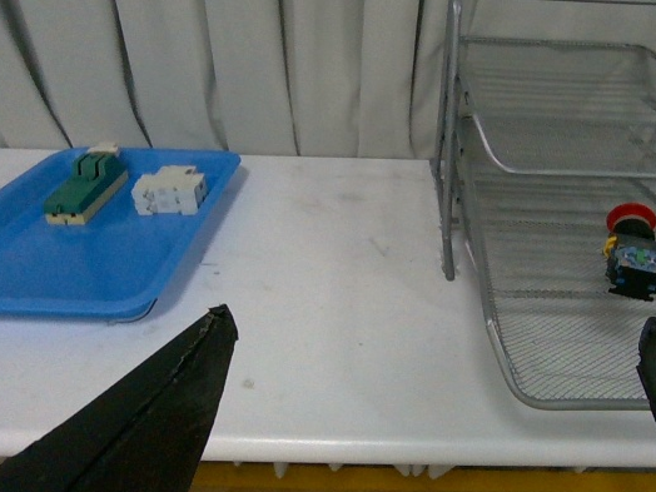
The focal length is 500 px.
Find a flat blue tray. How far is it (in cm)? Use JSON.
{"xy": [98, 252], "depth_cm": 54.0}
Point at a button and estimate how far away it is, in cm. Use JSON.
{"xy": [635, 257], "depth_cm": 36.5}
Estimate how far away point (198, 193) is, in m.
0.593
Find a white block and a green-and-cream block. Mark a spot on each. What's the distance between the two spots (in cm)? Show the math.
White block: pixel (169, 192), depth ≈ 58.2 cm
Green-and-cream block: pixel (85, 188), depth ≈ 60.0 cm
Difference across the image ≈ 11.0 cm
Depth difference = 60.0 − 58.2 = 1.8 cm
Straight-line distance = √(difference across the image² + depth difference²) = √(11.0² + 1.8²) = 11.1 cm
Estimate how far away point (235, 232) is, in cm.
58.0
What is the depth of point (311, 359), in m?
0.419
